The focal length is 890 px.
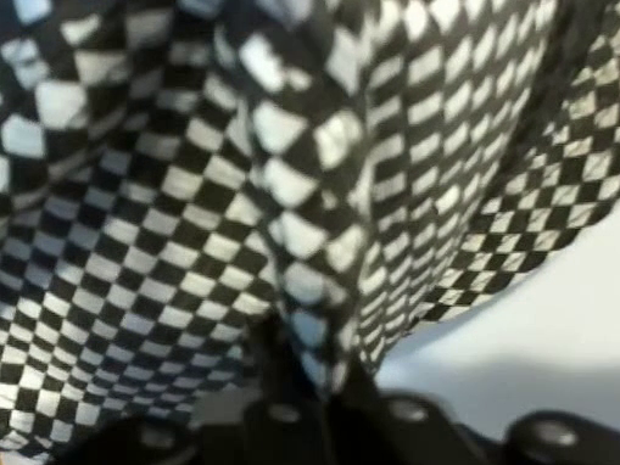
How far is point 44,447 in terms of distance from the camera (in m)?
0.183

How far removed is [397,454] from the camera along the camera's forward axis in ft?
0.405

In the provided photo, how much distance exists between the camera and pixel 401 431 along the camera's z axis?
0.419 ft

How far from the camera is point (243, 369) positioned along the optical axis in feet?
0.519
